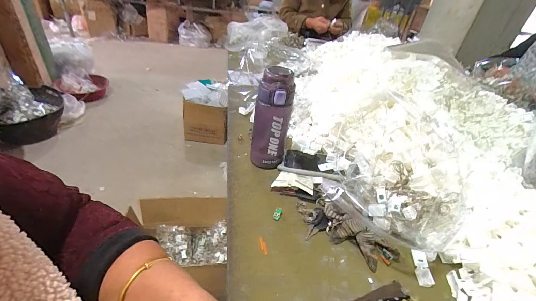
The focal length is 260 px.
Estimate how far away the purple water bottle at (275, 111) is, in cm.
51.4
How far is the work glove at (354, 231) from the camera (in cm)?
43.4
